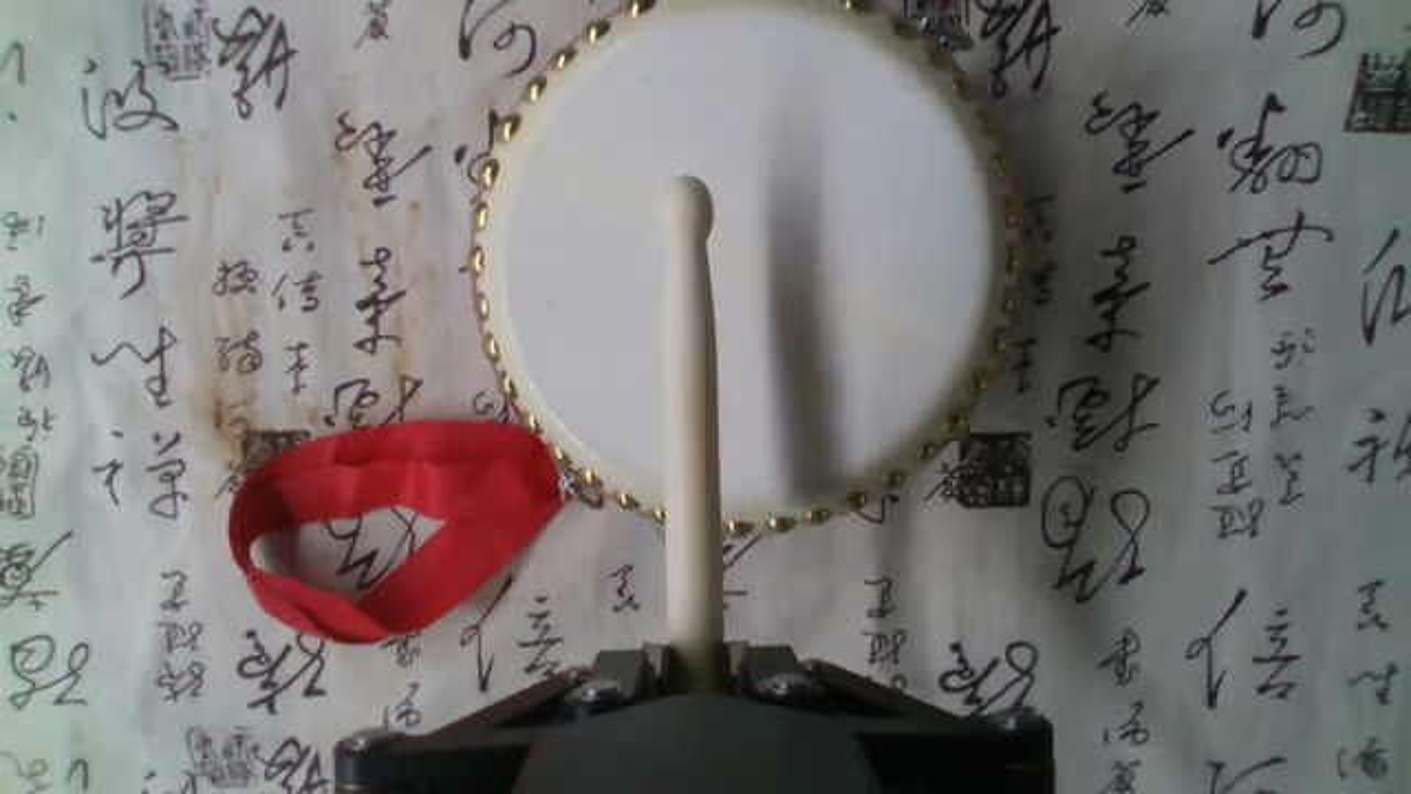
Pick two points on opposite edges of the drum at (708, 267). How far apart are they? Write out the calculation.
Real size: about 16.3 cm
Opposite edges: (470, 267), (1019, 267)
Size in pixels = 1019 - 470 = 549 px
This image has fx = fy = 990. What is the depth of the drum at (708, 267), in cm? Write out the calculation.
Distance from the camera = focal length * real size / size in pixels = 990 * 16.3 / 549 = 29.4 cm
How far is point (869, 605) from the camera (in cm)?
41.3
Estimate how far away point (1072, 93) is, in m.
0.38
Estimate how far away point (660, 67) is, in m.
0.28
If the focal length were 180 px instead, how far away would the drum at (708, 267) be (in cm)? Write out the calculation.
Distance from the camera = focal length * real size / size in pixels = 180 * 16.3 / 549 = 5.3 cm
